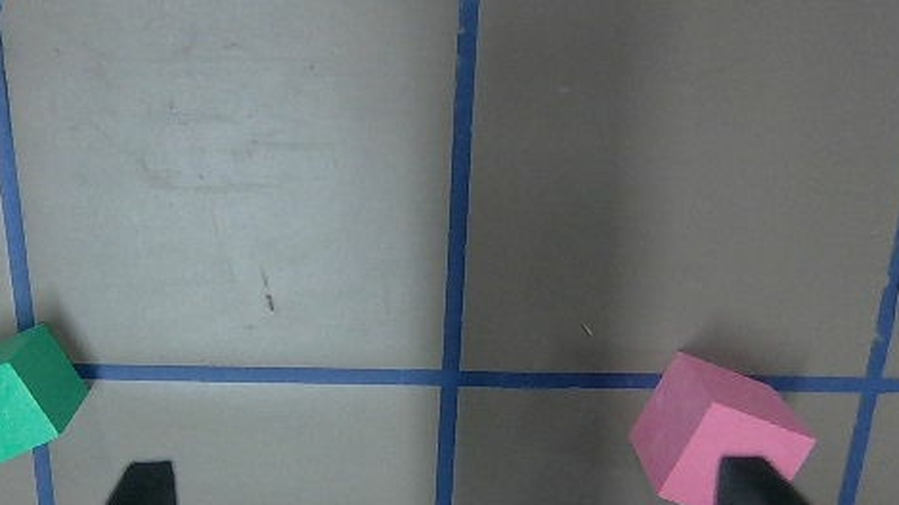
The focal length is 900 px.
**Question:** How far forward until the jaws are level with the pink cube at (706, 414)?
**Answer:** Approximately 27.8 centimeters

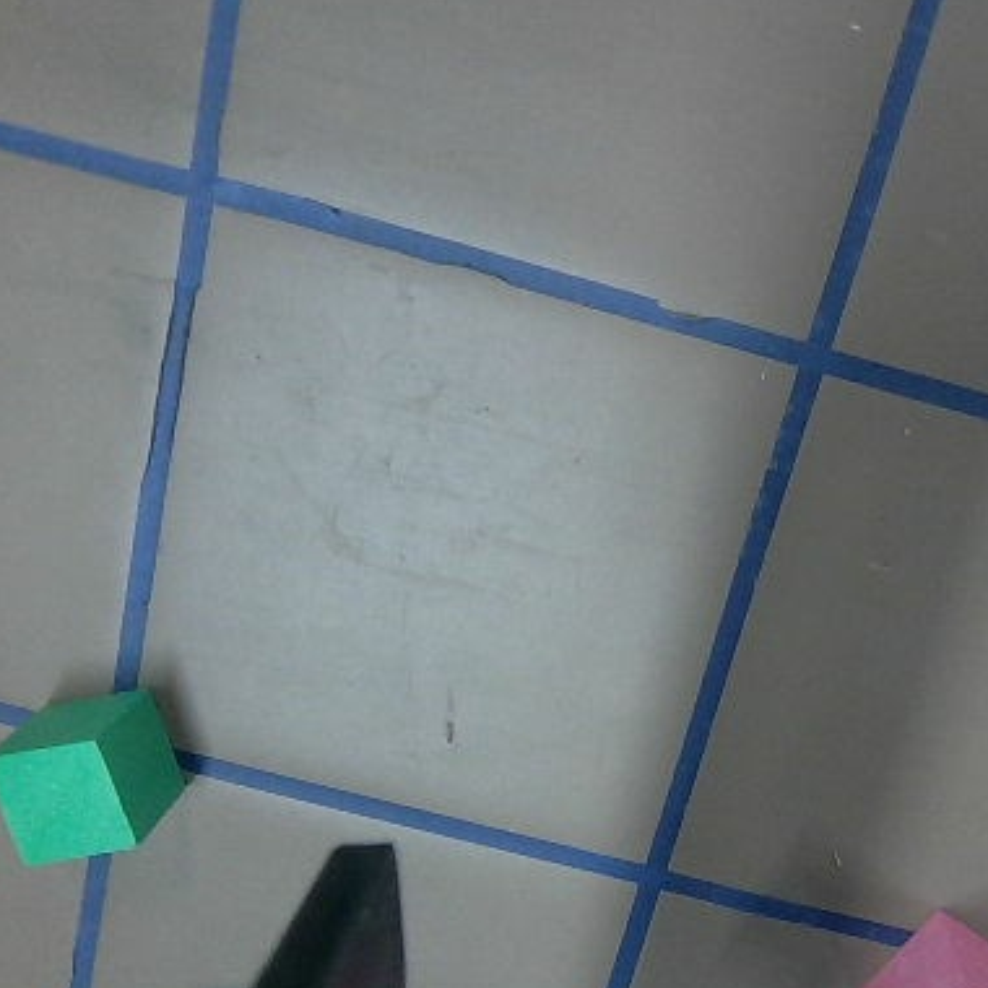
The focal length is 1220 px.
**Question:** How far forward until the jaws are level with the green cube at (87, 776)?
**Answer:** Approximately 28.8 centimeters

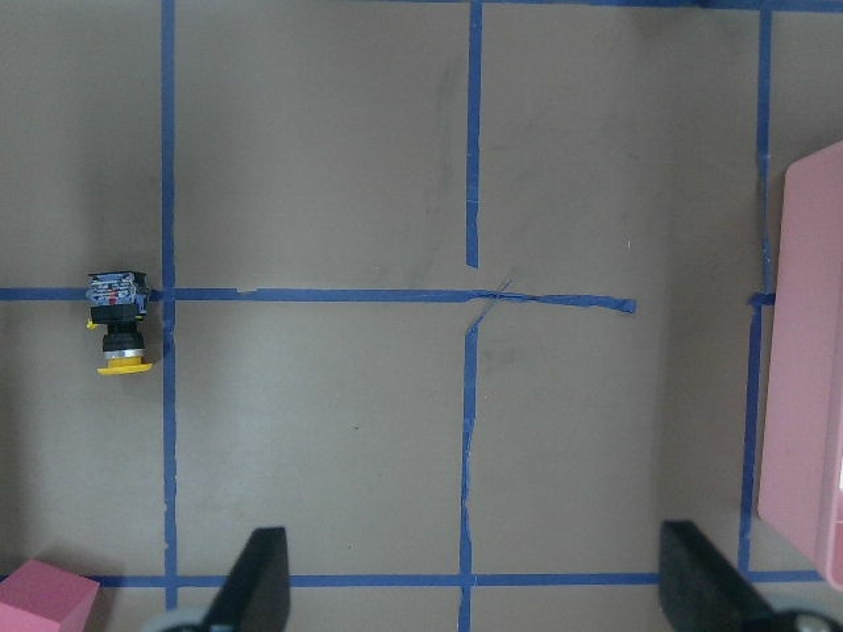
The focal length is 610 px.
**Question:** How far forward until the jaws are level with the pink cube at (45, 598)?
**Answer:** Approximately 27.6 centimeters

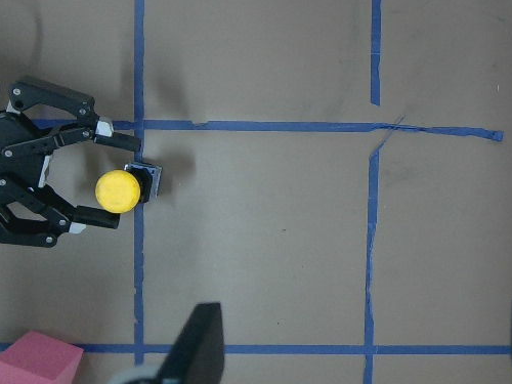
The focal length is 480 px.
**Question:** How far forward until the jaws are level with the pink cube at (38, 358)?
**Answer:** Approximately 27.8 centimeters

